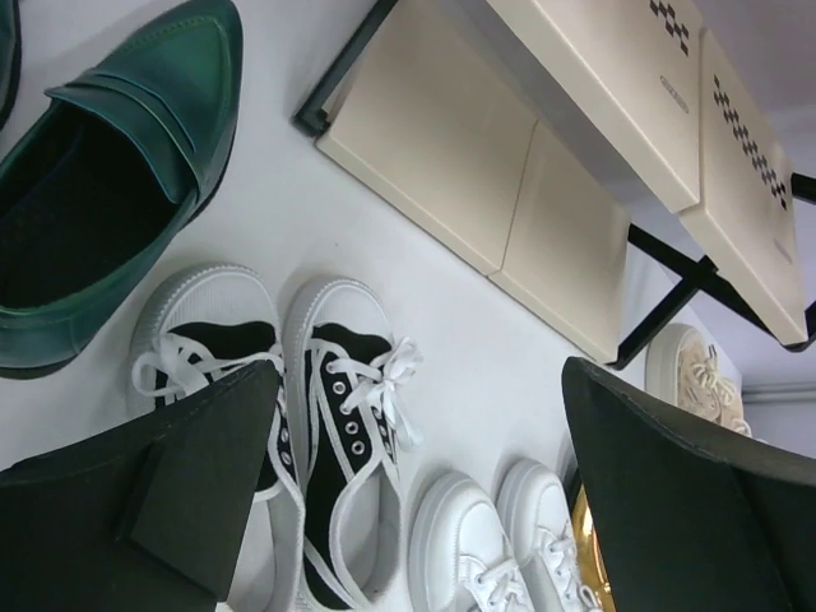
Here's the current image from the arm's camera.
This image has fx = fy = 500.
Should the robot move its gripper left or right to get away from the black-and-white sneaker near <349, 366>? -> right
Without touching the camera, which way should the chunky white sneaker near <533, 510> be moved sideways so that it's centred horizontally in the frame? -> left
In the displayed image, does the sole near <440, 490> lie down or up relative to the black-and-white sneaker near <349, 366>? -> down
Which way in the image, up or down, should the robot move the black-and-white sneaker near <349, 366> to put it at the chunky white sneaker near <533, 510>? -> down
